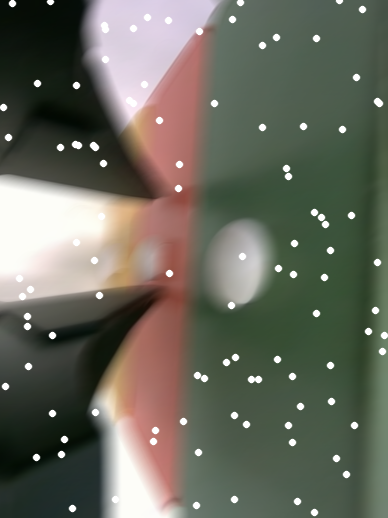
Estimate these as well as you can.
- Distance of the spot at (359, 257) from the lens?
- 6.4 centimeters
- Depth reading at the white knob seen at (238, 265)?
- 9.0 centimeters
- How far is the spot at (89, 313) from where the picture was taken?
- 8.5 centimeters
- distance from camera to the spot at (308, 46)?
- 8.1 centimeters
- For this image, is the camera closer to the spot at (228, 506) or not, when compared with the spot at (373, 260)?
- no
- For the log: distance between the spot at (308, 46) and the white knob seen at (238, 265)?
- 6.0 centimeters
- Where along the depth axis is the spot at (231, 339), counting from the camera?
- 9.9 centimeters
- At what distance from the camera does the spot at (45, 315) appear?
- 8.3 centimeters
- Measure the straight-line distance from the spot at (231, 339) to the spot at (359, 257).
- 4.8 centimeters
